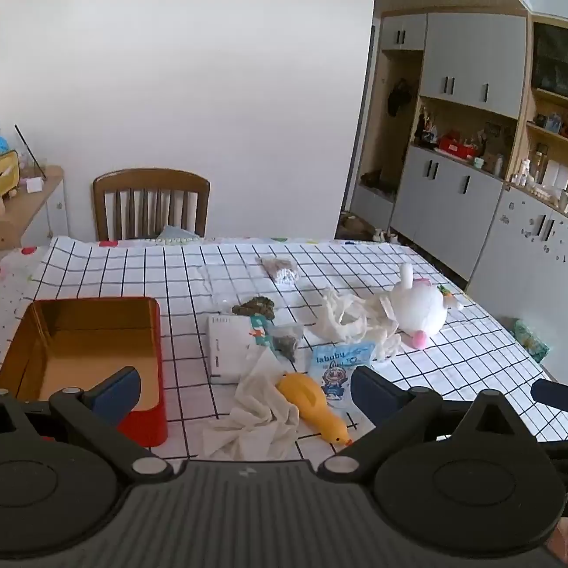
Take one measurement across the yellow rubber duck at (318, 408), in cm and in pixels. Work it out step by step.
True span ~ 3.1 cm
Opposite edges: (304, 420), (326, 402)
Apparent span = sqrt((326 - 304)**2 + (420 - 402)**2) = 28 px
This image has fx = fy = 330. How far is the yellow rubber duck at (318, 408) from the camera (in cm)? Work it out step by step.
Depth = focal length * true span / apparent span = 330 * 3.1 / 28 = 36.5 cm
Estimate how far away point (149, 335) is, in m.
0.429
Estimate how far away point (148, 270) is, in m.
0.577
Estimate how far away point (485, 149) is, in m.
1.865
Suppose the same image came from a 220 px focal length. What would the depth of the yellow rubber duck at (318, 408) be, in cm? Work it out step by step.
Depth = focal length * true span / apparent span = 220 * 3.1 / 28 = 24.4 cm
